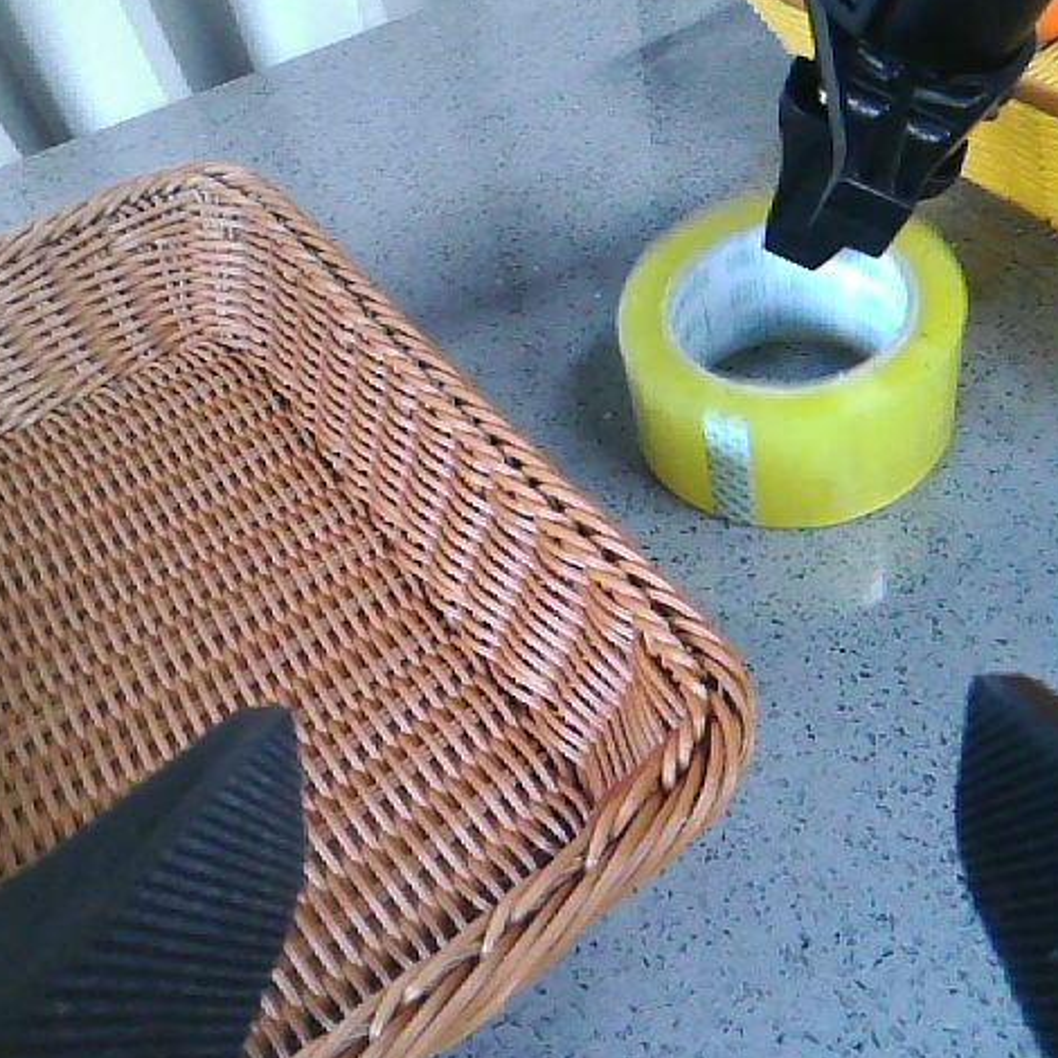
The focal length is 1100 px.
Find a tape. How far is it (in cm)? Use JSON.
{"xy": [820, 451], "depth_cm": 33.8}
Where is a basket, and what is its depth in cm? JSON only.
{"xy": [223, 494], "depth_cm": 38.0}
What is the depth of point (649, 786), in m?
0.230
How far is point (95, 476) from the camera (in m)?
0.386
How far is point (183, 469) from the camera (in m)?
0.385
